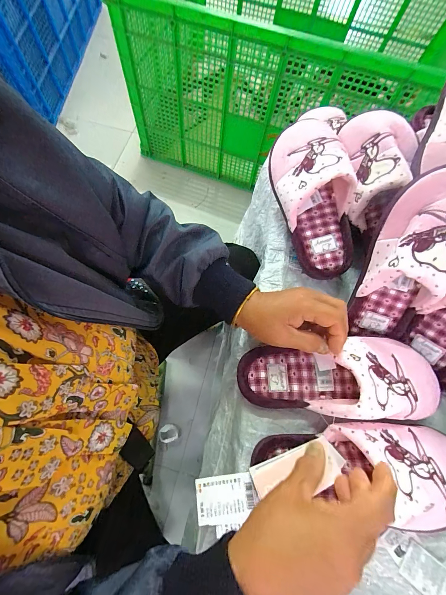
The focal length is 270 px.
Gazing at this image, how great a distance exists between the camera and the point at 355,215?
0.40m

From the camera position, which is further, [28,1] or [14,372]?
[28,1]

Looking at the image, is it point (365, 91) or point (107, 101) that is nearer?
point (365, 91)

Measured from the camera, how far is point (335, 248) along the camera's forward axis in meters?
0.40

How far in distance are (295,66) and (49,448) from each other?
91.6 centimetres

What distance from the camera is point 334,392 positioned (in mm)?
351

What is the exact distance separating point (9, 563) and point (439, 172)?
0.50m

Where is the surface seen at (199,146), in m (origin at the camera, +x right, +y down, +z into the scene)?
(-0.090, -0.559, 0.993)

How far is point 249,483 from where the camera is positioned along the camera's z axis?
330 millimetres

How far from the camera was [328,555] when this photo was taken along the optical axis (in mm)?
205

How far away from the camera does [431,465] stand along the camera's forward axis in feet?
1.03

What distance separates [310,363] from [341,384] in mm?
46

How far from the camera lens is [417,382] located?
338mm

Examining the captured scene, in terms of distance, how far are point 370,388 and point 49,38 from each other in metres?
1.56

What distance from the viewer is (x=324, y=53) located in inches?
25.37

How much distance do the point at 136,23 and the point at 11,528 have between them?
1012 mm

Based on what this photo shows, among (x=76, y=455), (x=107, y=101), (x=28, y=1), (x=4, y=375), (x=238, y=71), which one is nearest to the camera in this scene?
(x=4, y=375)

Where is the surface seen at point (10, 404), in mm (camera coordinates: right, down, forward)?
(-123, 62, 150)

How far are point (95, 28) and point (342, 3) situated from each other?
1.08m

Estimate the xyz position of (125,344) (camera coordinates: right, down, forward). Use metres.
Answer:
(-0.101, 0.048, 0.273)

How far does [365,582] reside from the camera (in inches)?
12.51

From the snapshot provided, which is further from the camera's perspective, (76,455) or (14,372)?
(76,455)

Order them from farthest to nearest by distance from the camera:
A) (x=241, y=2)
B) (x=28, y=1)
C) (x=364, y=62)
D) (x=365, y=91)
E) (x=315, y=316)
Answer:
1. (x=241, y=2)
2. (x=28, y=1)
3. (x=365, y=91)
4. (x=364, y=62)
5. (x=315, y=316)
